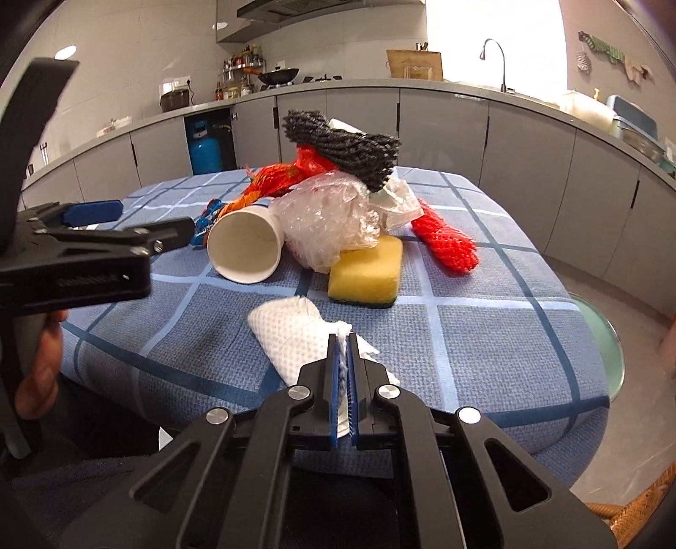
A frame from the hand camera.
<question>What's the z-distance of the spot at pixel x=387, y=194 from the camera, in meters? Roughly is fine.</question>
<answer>0.21 meters.</answer>
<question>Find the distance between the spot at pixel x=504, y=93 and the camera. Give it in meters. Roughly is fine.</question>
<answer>0.72 meters.</answer>
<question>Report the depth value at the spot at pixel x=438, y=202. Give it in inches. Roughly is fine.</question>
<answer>15 inches.</answer>
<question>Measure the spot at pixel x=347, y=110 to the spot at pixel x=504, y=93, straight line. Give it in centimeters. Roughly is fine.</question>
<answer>80 centimeters.</answer>
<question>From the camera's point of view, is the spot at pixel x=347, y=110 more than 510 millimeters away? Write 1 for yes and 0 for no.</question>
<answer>1</answer>
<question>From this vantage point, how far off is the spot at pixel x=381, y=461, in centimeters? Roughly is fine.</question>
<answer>11 centimeters.</answer>
